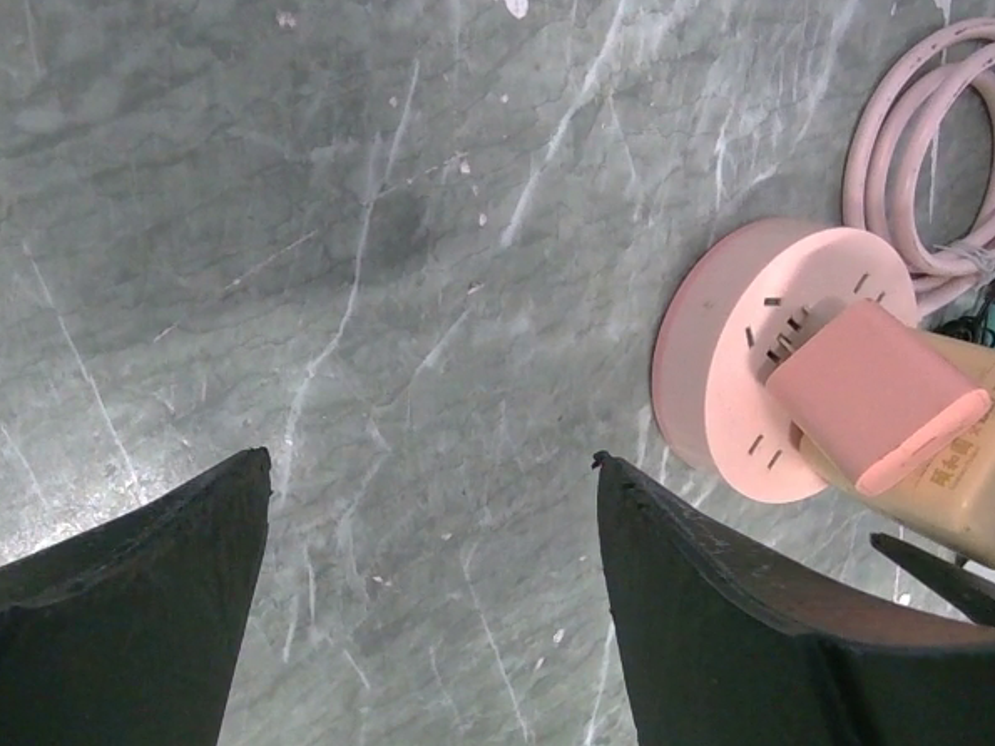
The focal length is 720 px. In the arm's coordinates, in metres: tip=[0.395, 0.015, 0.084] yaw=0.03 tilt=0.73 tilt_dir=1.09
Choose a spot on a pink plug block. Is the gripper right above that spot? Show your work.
Pink plug block: at (878, 398)
Where the gripper would land: (343, 380)
Offset right in the image ≈ 0.137 m
Offset up in the image ≈ -0.002 m
Image right, in the arm's axes = (cos(yaw), sin(yaw)) = (cos(0.03), sin(0.03)) = (1.000, 0.030)
Image up, in the arm's axes = (-sin(yaw), cos(yaw)) = (-0.030, 1.000)
Move = offset right × image right + offset up × image up = 0.137 × (1.000, 0.030) + (-0.002) × (-0.030, 1.000) = (0.137, 0.002) m
Target = tip + move = (0.395, 0.015) + (0.137, 0.002) = (0.532, 0.017) m
Distance to move = √(0.137² + 0.002²) = 0.137 m
Lined up (within 0.02 m)? 0.137 ≥ 0.02, so no
